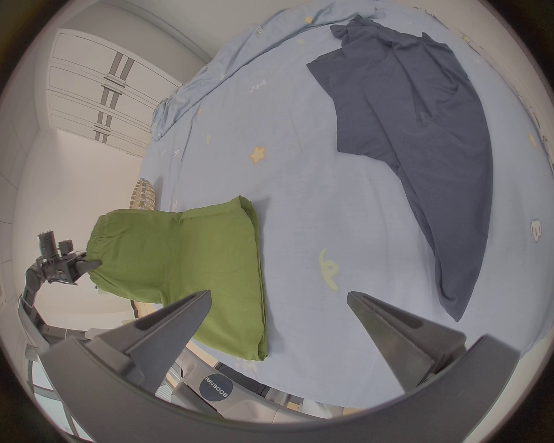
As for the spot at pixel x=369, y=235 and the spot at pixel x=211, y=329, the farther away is the spot at pixel x=211, y=329.
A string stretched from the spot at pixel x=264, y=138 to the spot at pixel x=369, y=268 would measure 10.8in.
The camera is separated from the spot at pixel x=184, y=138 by 18.9in.
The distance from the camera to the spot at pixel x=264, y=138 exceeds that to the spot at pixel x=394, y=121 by 4.9in.
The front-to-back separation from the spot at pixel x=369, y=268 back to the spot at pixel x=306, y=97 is 3.2in.
